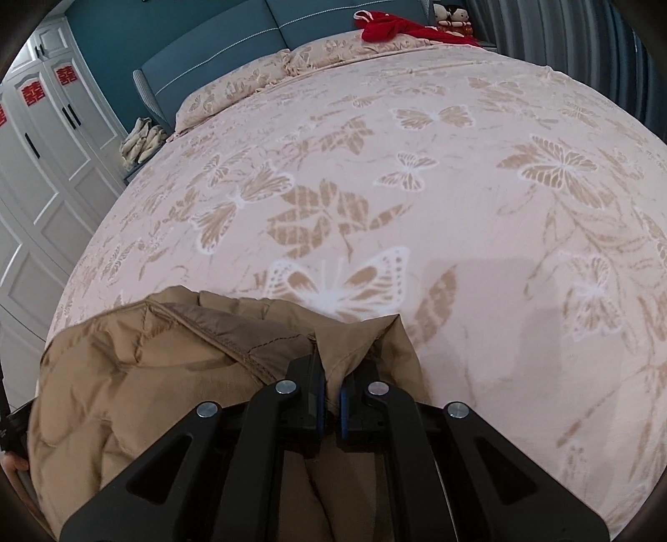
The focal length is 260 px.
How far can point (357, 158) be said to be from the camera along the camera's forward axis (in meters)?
0.270

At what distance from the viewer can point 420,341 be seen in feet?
0.435

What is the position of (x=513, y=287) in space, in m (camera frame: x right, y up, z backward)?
(0.111, -0.010, -0.129)

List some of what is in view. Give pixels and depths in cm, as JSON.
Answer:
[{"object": "pillows", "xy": [249, 84], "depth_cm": 91.3}]

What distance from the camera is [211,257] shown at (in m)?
0.245

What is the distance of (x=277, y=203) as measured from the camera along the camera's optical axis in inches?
10.31

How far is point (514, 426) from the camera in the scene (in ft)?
0.279

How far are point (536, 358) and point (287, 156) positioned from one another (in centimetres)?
35.7

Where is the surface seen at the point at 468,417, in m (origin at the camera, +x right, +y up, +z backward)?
(0.041, -0.044, -0.060)

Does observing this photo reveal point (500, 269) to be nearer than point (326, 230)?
Yes

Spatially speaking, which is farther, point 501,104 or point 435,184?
point 501,104

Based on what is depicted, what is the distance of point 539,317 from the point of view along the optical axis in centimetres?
11.2

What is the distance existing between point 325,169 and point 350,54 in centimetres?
102.7

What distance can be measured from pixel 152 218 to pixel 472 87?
67.9cm

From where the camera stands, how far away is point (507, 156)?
202 mm

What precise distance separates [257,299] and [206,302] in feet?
0.151

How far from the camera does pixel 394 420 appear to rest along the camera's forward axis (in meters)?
0.063

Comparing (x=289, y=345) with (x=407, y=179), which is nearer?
(x=289, y=345)
